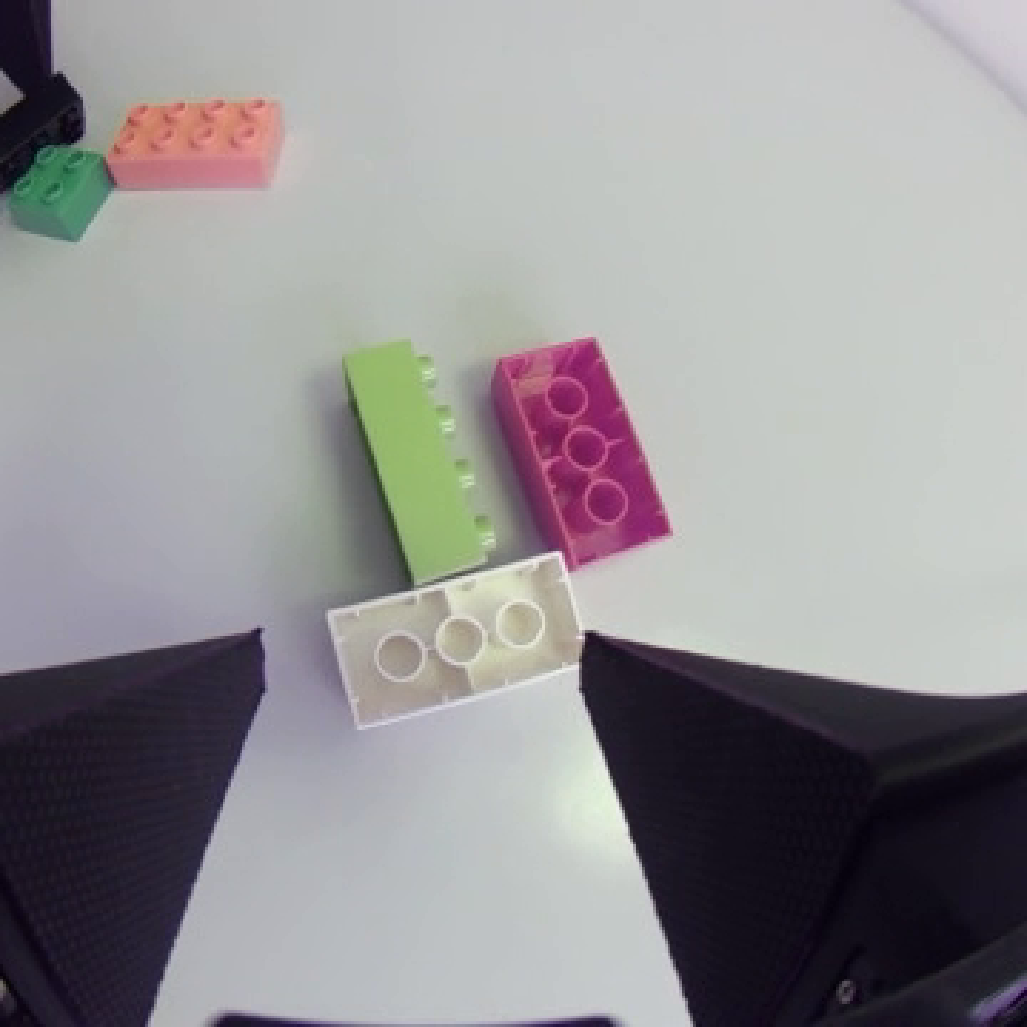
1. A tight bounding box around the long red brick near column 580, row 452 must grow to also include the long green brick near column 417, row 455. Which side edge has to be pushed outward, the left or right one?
left
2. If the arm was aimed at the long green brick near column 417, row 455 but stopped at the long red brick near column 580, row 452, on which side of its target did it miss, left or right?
right
